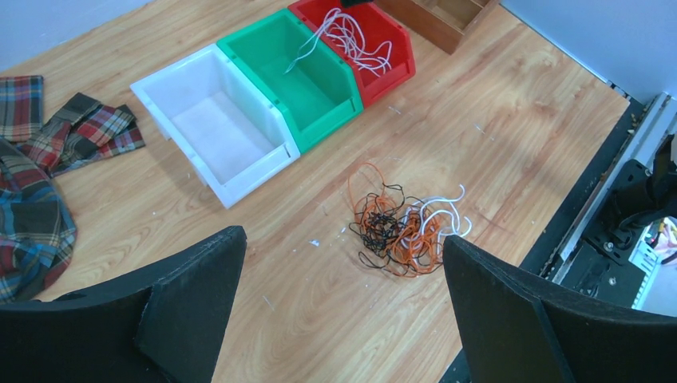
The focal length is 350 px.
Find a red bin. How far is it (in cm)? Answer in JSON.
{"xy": [382, 29], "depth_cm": 53.5}
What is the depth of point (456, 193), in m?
0.514
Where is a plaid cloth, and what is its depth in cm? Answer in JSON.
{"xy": [90, 132], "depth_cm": 44.5}
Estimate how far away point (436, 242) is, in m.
0.474
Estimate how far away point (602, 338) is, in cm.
5.7
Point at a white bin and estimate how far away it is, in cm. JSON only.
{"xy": [212, 112], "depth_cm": 49.7}
